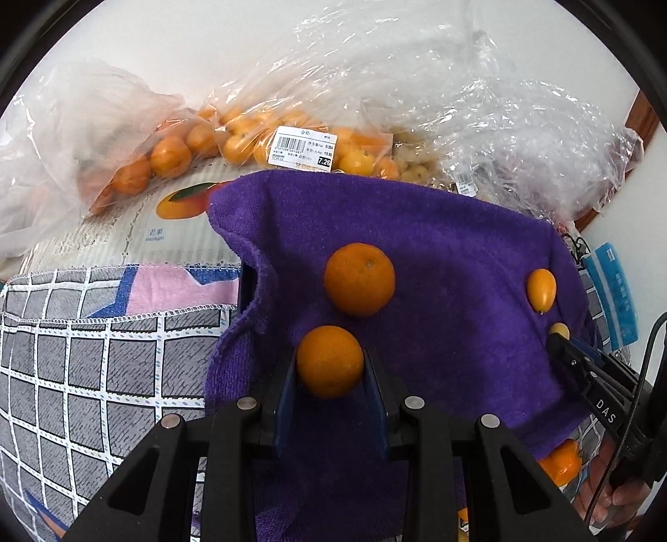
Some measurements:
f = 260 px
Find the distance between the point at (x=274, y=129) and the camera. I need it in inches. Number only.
7

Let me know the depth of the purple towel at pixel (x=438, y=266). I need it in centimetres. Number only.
18

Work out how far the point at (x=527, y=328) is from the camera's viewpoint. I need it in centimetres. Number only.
17

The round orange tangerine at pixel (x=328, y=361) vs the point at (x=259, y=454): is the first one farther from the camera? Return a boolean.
True

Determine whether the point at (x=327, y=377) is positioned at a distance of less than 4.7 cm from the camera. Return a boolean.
False

